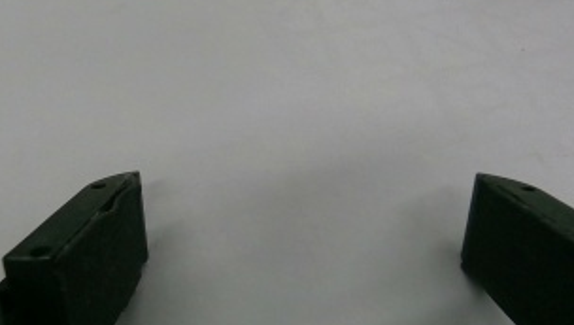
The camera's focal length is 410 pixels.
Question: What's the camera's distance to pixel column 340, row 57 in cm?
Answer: 19.7

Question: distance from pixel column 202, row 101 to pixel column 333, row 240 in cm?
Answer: 7.6

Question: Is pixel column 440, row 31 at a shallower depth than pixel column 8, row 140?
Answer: No

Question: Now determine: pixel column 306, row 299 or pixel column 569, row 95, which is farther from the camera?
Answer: pixel column 569, row 95

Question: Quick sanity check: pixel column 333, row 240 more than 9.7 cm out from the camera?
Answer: Yes

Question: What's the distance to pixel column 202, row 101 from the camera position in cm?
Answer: 16.7

